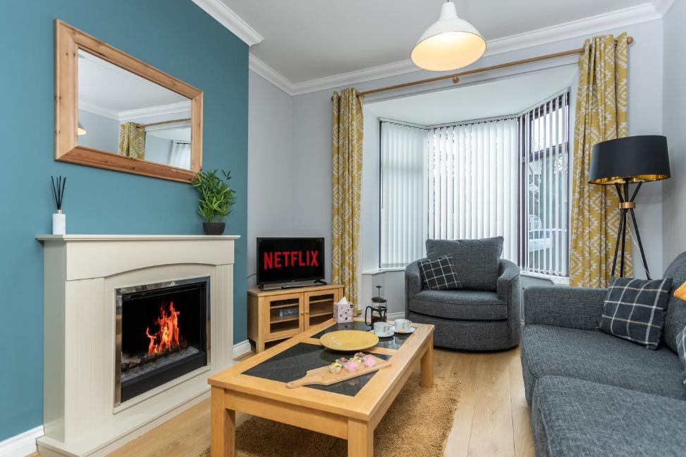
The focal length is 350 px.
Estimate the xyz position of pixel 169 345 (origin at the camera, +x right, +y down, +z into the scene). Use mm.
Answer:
(-1084, 730, 2204)

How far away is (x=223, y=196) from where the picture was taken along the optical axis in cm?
256

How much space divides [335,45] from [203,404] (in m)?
3.07

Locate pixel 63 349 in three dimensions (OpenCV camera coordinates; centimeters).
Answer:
(-128, 56, 162)

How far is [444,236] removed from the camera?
4.41 metres

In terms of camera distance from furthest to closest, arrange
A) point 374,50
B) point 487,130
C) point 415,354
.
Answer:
point 487,130 → point 374,50 → point 415,354

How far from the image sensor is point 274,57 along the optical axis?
3.44m

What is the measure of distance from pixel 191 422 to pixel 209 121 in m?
2.01

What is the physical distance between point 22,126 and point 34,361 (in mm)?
1093

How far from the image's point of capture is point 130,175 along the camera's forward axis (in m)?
2.09

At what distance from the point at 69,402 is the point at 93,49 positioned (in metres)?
1.77

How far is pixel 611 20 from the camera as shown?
2717 millimetres

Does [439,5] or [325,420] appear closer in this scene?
[325,420]

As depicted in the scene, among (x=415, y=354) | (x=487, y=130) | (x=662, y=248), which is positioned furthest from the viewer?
(x=487, y=130)

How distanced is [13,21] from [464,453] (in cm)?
283

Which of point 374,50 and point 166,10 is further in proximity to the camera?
point 374,50

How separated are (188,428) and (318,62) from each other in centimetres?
325

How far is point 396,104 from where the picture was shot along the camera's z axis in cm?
383

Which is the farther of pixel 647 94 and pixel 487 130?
pixel 487 130

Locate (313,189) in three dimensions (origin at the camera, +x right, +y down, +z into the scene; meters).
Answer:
(-0.33, -0.44, 3.97)

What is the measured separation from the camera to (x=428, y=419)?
186 centimetres

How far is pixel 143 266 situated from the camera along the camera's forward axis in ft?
6.46

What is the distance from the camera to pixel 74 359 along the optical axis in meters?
1.64
